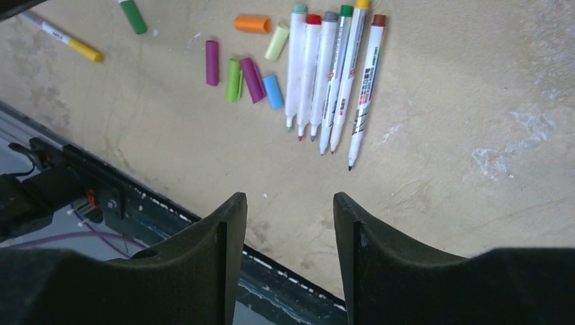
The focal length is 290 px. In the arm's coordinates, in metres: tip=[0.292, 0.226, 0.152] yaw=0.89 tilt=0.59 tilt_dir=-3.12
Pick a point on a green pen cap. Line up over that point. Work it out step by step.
Green pen cap: pixel (234, 70)
Going straight down, the gripper lands at: (352, 121)
Gap right in the picture ~ -0.113 m
Gap up in the picture ~ 0.040 m
Picture right, in the arm's axes = (cos(yaw), sin(yaw)) = (cos(0.89), sin(0.89)) = (0.629, 0.777)
Picture up, in the arm's axes = (-sin(yaw), cos(yaw)) = (-0.777, 0.629)
Move = gap right * picture right + gap up * picture up = -0.113 * (0.629, 0.777) + 0.040 * (-0.777, 0.629) = (-0.102, -0.063) m
New position = tip + move = (0.292, 0.226) + (-0.102, -0.063) = (0.190, 0.163) m
Length of the move = sqrt((-0.102)**2 + (-0.063)**2) = 0.120 m
Lined up already (within 0.02 m)? 0.120 >= 0.02, so no
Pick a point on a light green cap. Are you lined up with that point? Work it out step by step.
Light green cap: pixel (282, 30)
Going straight down, the gripper lands at: (352, 121)
Gap right in the picture ~ -0.062 m
Gap up in the picture ~ 0.075 m
Picture right, in the arm's axes = (cos(yaw), sin(yaw)) = (cos(0.89), sin(0.89)) = (0.629, 0.777)
Picture up, in the arm's axes = (-sin(yaw), cos(yaw)) = (-0.777, 0.629)
Move = gap right * picture right + gap up * picture up = -0.062 * (0.629, 0.777) + 0.075 * (-0.777, 0.629) = (-0.097, -0.001) m
New position = tip + move = (0.292, 0.226) + (-0.097, -0.001) = (0.195, 0.225) m
Length of the move = sqrt((-0.097)**2 + (-0.001)**2) = 0.097 m
Lined up (within 0.02 m)? 0.097 >= 0.02, so no
